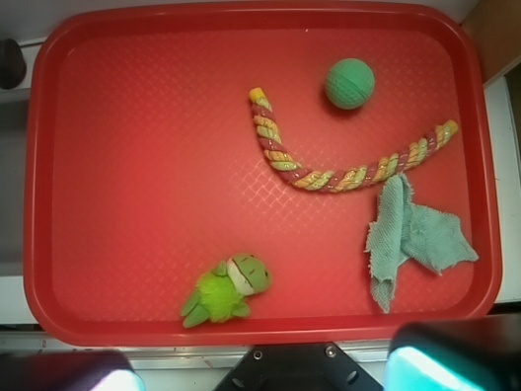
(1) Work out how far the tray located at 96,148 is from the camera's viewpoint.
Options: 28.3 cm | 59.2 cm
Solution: 28.3 cm
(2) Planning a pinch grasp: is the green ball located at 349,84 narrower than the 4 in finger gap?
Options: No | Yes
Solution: Yes
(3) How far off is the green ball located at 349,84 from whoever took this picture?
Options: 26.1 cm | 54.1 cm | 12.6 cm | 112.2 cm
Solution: 26.1 cm
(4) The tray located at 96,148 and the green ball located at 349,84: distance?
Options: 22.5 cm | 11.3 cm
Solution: 22.5 cm
